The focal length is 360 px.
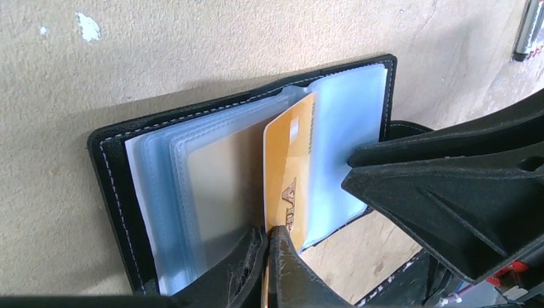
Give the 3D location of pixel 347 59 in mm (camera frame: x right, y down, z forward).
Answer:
(37, -46, 174)

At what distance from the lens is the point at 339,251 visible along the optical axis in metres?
0.24

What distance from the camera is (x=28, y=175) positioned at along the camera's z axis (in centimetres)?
10.5

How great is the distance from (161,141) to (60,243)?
0.153 feet

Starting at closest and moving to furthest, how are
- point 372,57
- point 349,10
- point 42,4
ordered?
point 42,4
point 349,10
point 372,57

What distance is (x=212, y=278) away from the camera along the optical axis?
87 mm

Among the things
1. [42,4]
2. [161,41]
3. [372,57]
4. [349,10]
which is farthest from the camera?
[372,57]

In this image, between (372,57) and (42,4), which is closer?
(42,4)

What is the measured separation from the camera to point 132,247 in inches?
4.98

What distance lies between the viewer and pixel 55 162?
108 mm

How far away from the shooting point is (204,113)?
0.13 m

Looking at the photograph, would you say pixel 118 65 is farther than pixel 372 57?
No

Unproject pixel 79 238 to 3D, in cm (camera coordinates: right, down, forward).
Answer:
(-6.4, 2.8, 12.0)

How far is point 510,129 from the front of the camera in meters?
0.16

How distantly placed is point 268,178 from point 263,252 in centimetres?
3.5

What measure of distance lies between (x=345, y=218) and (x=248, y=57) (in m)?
0.12

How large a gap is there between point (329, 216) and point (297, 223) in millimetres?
39

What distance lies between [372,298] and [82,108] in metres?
0.28

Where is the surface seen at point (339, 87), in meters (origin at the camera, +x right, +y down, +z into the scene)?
(0.032, -0.031, 0.169)

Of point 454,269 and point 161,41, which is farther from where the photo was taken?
point 454,269

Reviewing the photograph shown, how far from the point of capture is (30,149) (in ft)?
0.34

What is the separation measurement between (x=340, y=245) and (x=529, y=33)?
0.811 ft

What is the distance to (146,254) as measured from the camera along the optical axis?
0.13 meters
